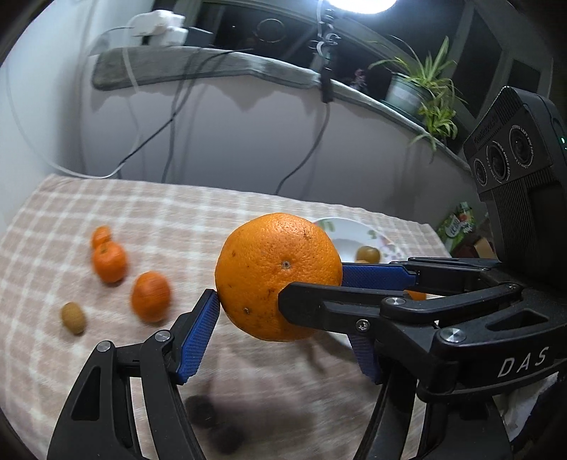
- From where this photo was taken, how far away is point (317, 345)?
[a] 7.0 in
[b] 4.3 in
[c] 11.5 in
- a
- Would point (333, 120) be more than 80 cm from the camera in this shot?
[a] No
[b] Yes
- a
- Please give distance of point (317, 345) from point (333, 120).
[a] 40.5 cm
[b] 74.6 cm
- a
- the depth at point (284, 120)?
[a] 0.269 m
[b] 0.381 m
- b
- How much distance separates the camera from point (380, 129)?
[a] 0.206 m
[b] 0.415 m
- b
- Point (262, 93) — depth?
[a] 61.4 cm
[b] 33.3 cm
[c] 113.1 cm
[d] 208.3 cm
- b
